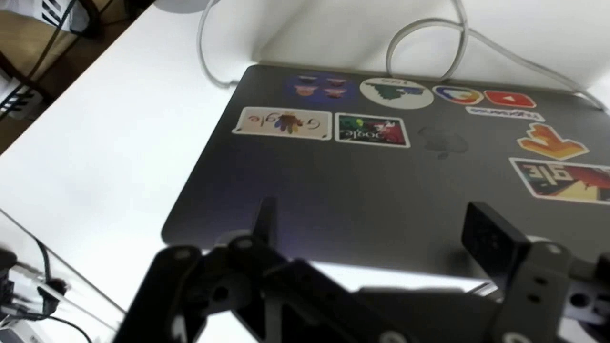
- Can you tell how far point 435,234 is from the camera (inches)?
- roughly 6.6 inches
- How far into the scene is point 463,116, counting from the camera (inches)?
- roughly 10.4 inches
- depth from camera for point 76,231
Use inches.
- roughly 16.6 inches
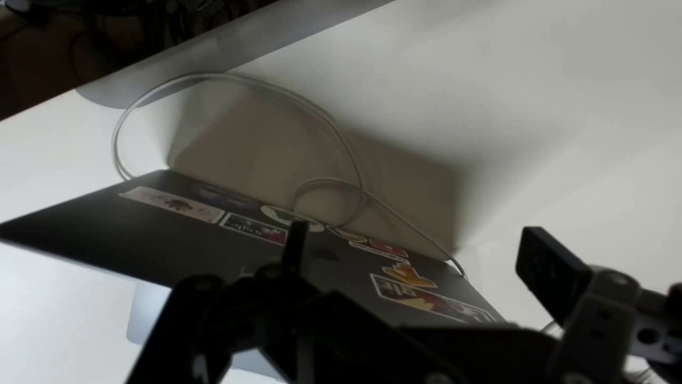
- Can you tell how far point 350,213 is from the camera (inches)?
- roughly 15.4 inches
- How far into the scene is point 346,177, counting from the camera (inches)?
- roughly 14.9 inches
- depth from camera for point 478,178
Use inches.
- roughly 15.0 inches
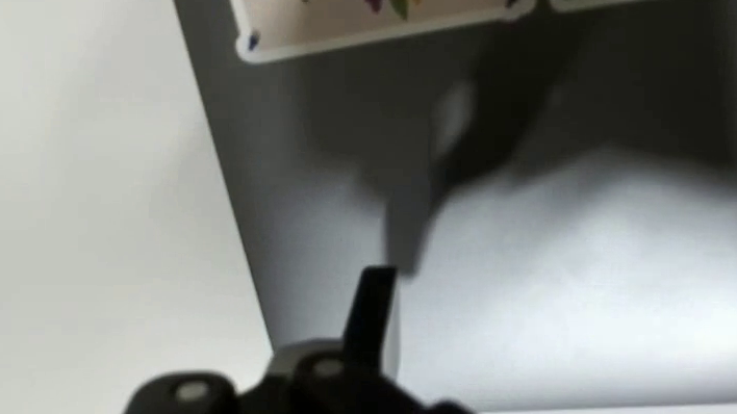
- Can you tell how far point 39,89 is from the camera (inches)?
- roughly 8.3 inches
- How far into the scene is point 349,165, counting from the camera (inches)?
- roughly 7.3 inches
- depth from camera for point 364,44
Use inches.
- roughly 6.8 inches
